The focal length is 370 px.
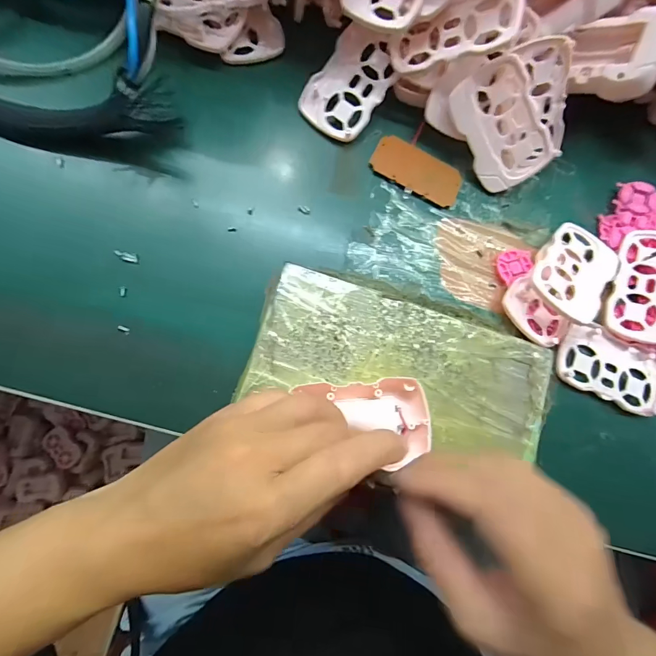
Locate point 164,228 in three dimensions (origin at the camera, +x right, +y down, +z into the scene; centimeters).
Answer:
(-12.1, -7.4, 27.1)

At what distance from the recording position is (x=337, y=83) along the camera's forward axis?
289mm

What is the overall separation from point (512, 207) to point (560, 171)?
0.058 m

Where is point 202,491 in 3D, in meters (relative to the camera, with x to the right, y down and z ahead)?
(-0.052, 0.068, 0.152)

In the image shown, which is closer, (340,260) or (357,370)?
(357,370)

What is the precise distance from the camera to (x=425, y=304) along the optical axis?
264 mm

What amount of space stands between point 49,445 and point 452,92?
0.958 m

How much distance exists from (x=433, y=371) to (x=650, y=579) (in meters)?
1.090

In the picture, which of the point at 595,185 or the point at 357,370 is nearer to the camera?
the point at 357,370

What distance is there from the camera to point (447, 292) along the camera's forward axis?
287 mm

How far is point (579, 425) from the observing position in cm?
28.7

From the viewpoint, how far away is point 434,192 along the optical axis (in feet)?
0.967

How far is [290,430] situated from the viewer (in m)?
0.172

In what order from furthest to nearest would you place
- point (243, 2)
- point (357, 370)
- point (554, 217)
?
point (554, 217), point (243, 2), point (357, 370)

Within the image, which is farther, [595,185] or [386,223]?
[595,185]

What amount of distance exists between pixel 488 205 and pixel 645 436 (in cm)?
22.3

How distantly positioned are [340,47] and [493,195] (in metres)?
0.168

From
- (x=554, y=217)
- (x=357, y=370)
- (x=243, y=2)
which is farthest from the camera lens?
(x=554, y=217)

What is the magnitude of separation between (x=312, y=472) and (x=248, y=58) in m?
0.321

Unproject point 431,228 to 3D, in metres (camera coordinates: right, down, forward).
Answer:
(0.083, -0.080, 0.293)

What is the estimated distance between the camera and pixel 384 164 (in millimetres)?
295

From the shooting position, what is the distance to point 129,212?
26.8 centimetres

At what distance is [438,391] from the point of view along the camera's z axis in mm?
249
